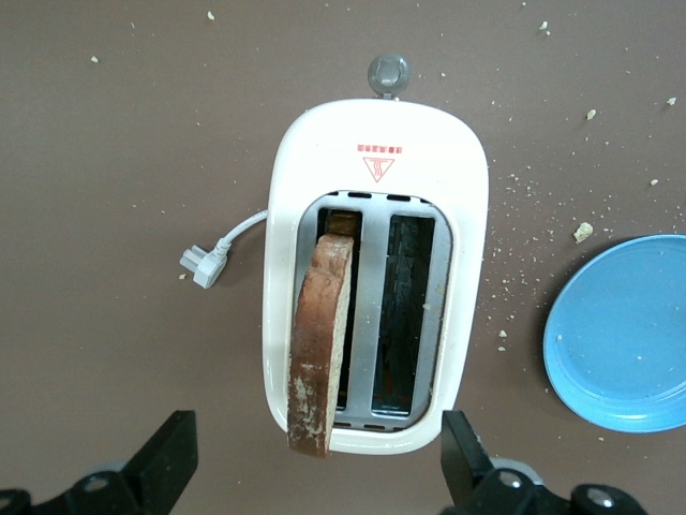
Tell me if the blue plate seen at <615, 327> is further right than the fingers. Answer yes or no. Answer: Yes.
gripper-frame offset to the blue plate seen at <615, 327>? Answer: Right: 27.6 cm, down: 2.4 cm, forward: 24.2 cm.
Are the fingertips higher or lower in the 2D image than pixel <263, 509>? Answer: Higher.
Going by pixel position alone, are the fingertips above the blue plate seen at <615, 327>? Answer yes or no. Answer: No.
